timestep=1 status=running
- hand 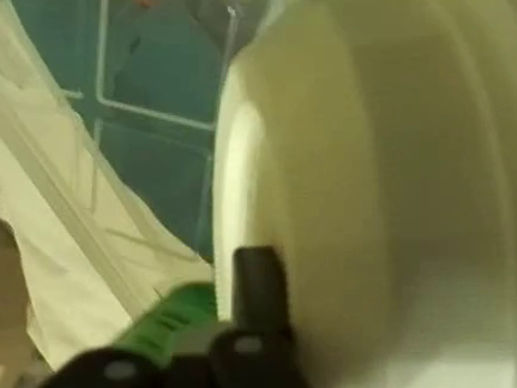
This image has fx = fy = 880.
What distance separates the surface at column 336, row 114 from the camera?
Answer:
The surface at column 336, row 114 sits about 0.147 metres away.
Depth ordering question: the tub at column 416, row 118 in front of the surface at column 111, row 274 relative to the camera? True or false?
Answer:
true
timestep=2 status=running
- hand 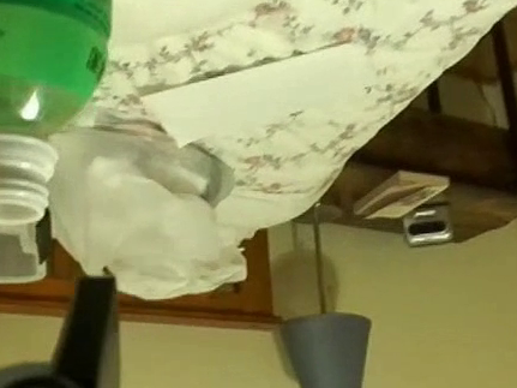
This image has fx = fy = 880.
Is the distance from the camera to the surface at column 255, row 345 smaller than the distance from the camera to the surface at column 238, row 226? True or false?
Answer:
false
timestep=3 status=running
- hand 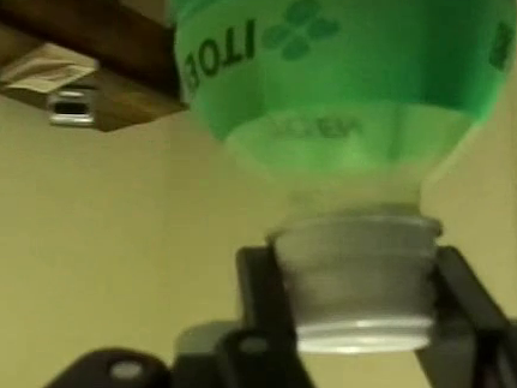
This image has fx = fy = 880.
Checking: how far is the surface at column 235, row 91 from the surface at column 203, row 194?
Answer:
Looks like 2.459 metres.
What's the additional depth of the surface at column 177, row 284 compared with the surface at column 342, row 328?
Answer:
My estimate is 2.447 metres.
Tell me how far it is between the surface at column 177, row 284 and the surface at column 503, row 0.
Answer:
Looks like 2.478 metres.
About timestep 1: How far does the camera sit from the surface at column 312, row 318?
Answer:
Around 0.141 metres.
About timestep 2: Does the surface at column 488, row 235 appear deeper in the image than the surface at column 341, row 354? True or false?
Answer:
true
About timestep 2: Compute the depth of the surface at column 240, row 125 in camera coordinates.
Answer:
1.273 metres.
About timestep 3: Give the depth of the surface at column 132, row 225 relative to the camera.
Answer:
It's 2.575 metres away.
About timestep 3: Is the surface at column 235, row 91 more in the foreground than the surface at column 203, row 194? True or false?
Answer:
true
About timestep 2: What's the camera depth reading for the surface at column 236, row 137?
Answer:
Around 1.317 metres.
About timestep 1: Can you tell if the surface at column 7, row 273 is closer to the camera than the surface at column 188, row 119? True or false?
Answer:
false
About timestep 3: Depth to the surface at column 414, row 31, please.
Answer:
Estimated at 0.142 metres.
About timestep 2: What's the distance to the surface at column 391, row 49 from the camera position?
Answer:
It's 1.111 metres away.
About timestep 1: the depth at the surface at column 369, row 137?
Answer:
I'd say 0.143 metres.
